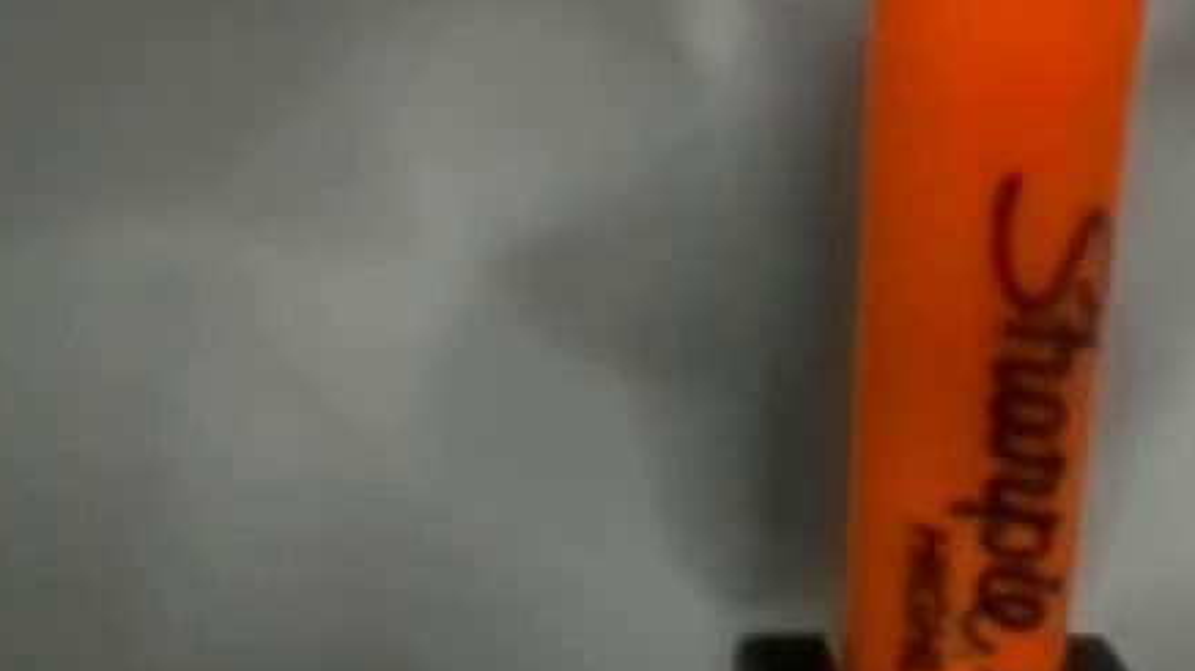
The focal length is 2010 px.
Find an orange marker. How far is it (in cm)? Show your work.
Position in the image: (1009, 15)
Edges: (855, 468), (1084, 488)
Span in the image = √((1084 − 855)² + (488 − 468)²) = 230 px
Physical span ≈ 1.6 cm
Depth = focal length × physical span / span in the image = 2010 × 1.6 / 230 = 14.0 cm
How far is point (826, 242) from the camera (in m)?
0.175
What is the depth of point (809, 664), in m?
0.161
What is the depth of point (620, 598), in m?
0.189
